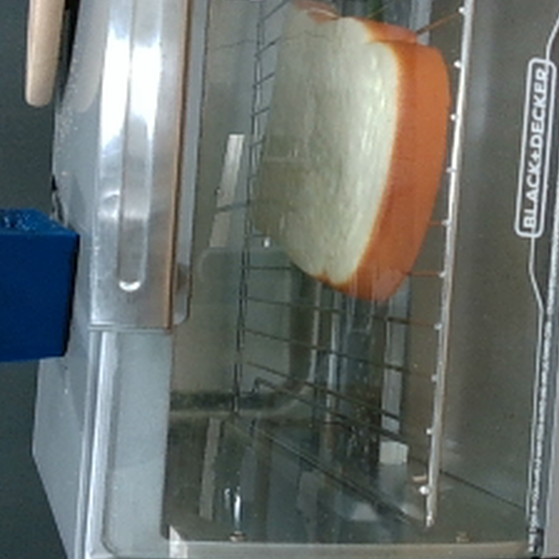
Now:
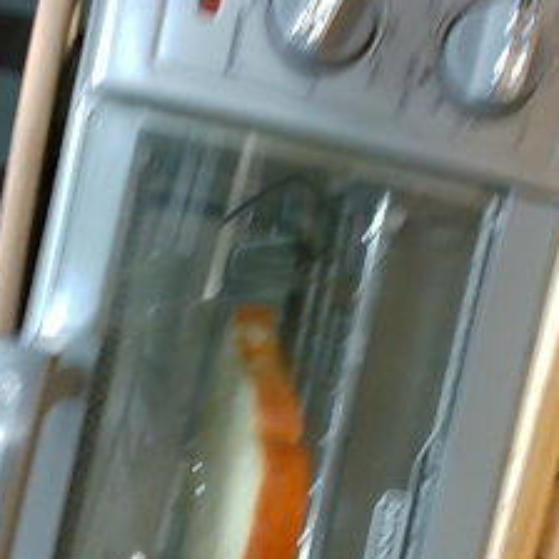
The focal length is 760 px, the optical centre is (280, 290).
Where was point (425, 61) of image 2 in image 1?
out of view
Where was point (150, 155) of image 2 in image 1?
out of view
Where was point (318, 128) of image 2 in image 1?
out of view
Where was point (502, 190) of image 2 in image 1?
out of view
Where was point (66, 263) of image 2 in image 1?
out of view
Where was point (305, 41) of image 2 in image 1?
out of view
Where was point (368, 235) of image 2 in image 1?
out of view
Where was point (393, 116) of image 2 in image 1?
out of view
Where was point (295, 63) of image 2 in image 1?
out of view
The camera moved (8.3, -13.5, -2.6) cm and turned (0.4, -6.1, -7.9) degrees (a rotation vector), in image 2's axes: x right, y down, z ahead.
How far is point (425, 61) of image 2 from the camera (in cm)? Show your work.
Same point in image 1: out of view, so can't triangulate
Depth ≈ 26.7 cm
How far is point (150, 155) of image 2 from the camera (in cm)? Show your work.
Same point in image 1: out of view, so can't triangulate
Depth ≈ 27.0 cm
